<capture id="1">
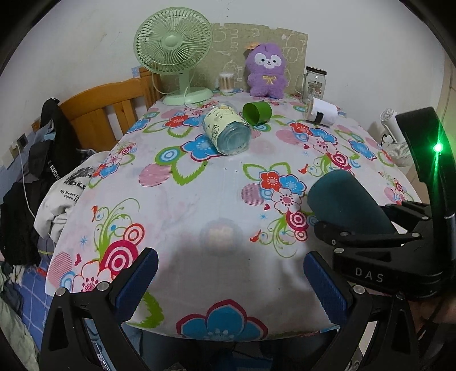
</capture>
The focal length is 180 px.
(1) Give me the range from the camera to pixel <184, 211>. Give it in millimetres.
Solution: 208
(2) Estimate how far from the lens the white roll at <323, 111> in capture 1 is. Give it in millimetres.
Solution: 329
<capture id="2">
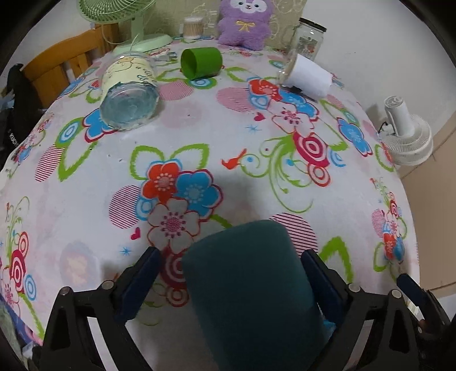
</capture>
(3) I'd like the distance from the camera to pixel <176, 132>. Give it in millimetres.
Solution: 164
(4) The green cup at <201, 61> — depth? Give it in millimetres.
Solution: 184
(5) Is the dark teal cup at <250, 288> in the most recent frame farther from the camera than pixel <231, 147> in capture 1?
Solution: nope
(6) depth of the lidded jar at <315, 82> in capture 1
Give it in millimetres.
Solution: 434
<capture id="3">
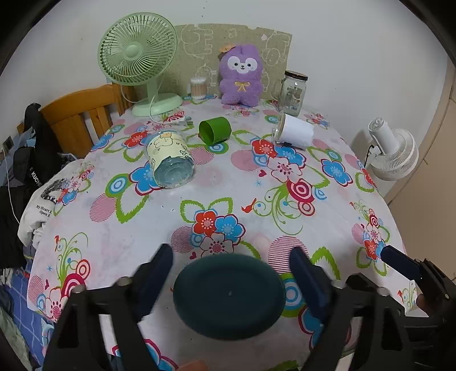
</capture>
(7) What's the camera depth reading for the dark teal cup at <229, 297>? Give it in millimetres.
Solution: 78
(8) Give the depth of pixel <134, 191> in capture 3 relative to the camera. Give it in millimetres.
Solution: 258
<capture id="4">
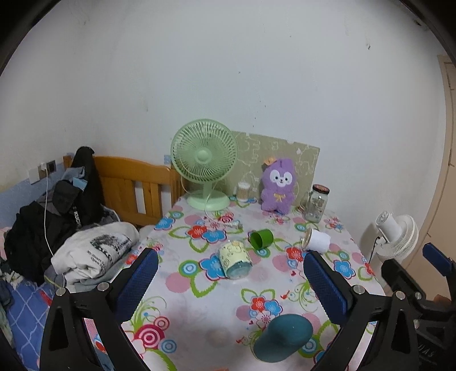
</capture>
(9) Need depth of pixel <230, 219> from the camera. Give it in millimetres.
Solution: 607
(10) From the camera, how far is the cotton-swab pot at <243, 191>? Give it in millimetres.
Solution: 736
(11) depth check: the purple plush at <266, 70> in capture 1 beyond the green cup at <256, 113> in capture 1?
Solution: yep
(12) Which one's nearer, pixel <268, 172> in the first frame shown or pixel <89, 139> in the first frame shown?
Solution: pixel <268, 172> in the first frame shown
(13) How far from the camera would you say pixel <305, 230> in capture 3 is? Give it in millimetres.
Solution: 231
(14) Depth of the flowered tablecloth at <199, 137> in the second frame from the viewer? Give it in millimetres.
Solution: 165
